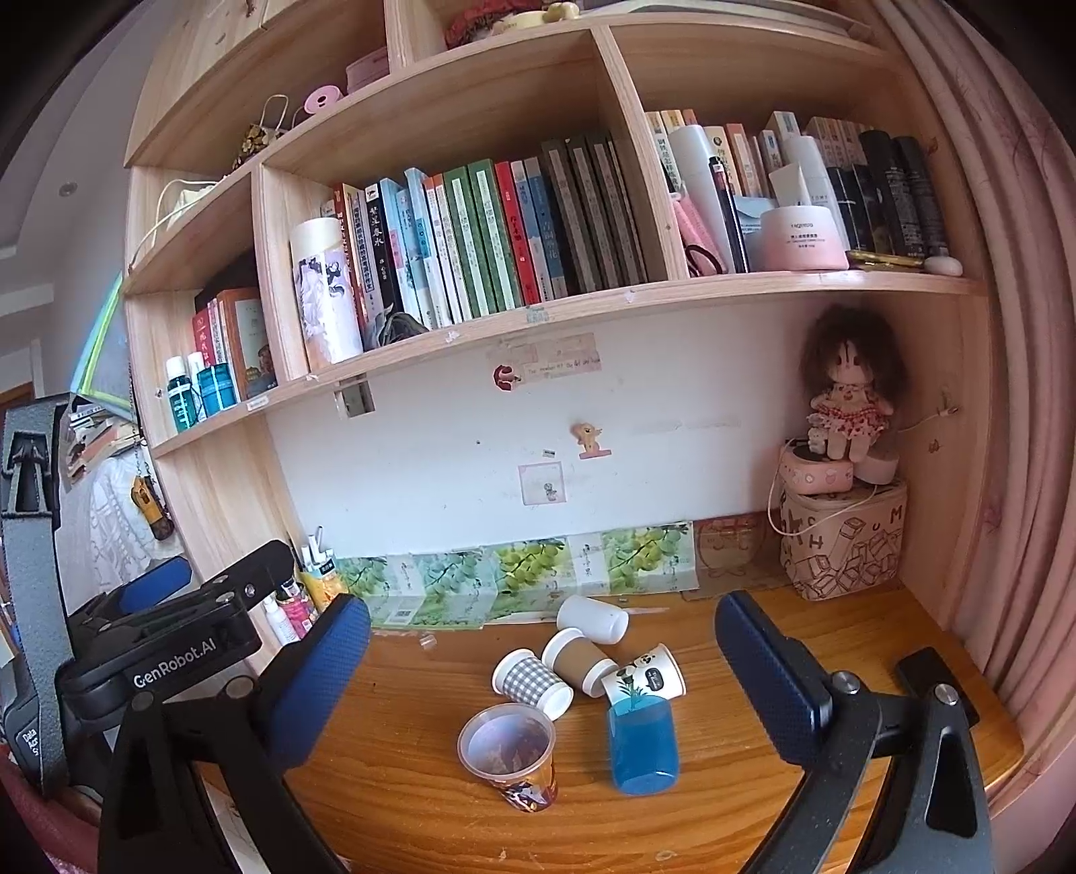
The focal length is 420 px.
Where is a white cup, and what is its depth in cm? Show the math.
Location: (594, 618)
Opposite edges: (559, 609), (626, 631)
Span in the image = sqrt((626 - 559)**2 + (631 - 609)**2) = 71 px
Actual span ~ 10.3 cm
Distance from the camera = focal length * actual span / span in the image = 420 * 10.3 / 71 = 60.9 cm
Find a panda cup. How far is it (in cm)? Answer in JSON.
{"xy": [644, 676], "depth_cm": 42.4}
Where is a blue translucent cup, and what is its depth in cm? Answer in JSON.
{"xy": [643, 747], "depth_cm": 33.7}
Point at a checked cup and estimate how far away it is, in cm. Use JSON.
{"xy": [532, 681], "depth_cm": 45.6}
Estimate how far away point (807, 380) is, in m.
0.55
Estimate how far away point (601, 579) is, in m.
0.72
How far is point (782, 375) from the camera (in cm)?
56.1
